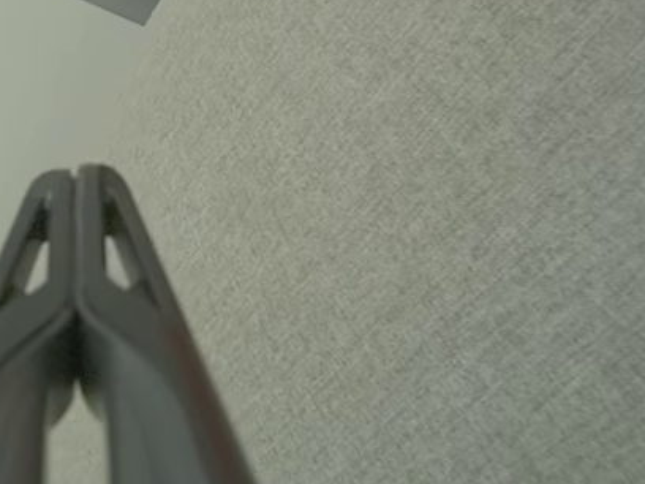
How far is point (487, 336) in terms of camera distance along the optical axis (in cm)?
20.9

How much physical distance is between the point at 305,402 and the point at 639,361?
0.091 meters

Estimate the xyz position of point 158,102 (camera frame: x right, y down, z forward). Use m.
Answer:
(-0.077, -0.068, 0.382)

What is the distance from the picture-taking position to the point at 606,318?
0.626 ft

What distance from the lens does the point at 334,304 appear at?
246mm

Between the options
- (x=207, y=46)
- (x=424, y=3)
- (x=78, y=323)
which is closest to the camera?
(x=78, y=323)

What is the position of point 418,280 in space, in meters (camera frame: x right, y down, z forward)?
(0.023, 0.009, 0.226)

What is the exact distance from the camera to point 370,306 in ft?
0.775

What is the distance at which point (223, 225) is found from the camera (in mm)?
297

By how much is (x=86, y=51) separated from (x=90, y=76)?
0.031 meters

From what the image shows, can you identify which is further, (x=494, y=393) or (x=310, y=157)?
(x=310, y=157)

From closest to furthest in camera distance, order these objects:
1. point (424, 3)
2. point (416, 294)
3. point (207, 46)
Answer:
point (416, 294) → point (424, 3) → point (207, 46)

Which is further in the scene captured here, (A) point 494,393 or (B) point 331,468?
(B) point 331,468

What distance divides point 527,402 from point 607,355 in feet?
0.066

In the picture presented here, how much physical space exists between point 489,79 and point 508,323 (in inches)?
2.53

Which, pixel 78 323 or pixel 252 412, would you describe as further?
pixel 252 412

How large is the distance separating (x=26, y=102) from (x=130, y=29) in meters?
0.142

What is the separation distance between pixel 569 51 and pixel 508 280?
57 millimetres

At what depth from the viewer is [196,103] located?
0.347 metres

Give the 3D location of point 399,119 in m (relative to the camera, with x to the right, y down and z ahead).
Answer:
(0.022, -0.036, 0.246)

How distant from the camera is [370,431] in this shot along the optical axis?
0.744 feet

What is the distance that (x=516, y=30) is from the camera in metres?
0.224

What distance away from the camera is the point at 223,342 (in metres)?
0.279
